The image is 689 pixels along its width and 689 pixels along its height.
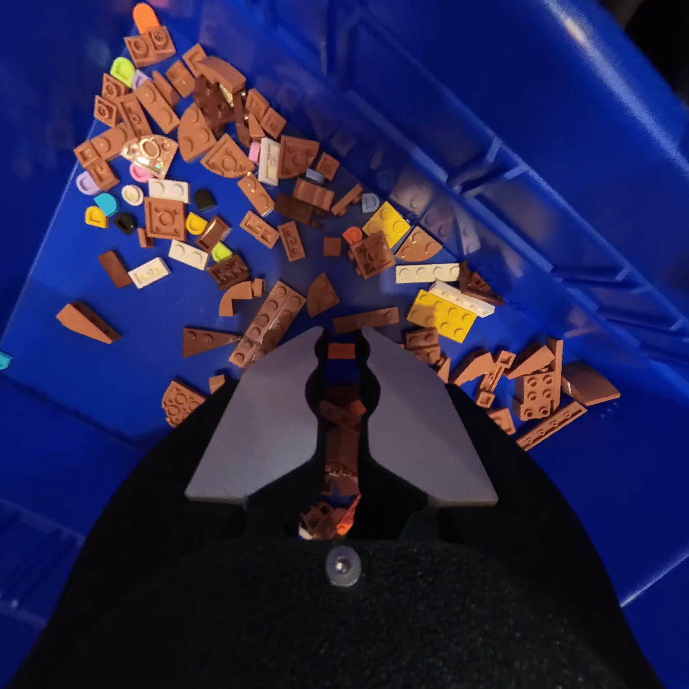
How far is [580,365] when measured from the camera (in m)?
0.168

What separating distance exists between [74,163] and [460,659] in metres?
0.201

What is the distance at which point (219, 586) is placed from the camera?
0.152 ft

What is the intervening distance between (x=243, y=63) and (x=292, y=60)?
34 mm

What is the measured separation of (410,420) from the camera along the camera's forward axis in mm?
82

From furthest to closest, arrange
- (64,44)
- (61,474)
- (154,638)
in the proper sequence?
(61,474)
(64,44)
(154,638)

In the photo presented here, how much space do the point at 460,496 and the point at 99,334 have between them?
168 mm

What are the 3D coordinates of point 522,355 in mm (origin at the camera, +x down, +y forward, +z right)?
(6, 166, 95)

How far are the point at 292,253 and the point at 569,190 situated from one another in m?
0.106

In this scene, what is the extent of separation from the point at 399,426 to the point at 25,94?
0.538 ft

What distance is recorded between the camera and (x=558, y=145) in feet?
0.208

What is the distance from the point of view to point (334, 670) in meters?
0.039

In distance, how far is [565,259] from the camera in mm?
95

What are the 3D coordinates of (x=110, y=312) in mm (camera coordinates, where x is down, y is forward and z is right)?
(-16, 152, -115)

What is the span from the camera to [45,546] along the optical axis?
0.397 ft

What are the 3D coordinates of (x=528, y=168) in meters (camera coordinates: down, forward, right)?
(-0.041, 0.073, 0.043)

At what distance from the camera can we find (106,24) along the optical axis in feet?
0.376

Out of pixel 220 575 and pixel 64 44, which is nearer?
pixel 220 575

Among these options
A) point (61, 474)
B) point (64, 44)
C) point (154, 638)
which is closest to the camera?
point (154, 638)

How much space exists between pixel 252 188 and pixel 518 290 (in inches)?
4.94

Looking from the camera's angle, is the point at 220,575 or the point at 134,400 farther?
the point at 134,400

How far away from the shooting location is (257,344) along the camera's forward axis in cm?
15.7

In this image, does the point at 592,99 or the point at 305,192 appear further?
the point at 305,192
